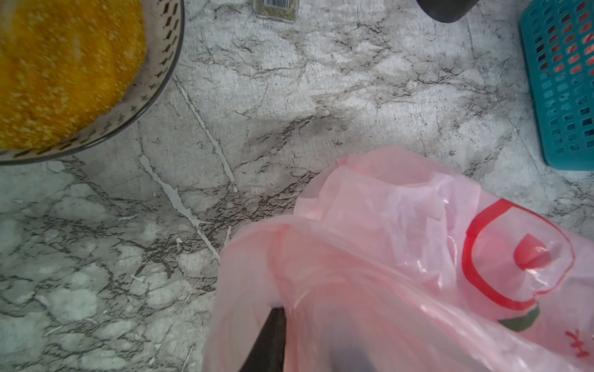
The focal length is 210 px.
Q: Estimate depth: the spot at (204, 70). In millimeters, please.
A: 184 millimeters
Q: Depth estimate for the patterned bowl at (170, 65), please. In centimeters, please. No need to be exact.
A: 15 centimeters
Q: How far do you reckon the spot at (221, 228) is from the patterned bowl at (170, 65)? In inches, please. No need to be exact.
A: 5 inches
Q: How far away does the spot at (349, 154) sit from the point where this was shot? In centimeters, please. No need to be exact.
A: 20 centimeters
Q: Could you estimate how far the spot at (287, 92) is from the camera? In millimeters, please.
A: 196 millimeters
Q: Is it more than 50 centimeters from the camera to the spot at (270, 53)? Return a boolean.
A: false
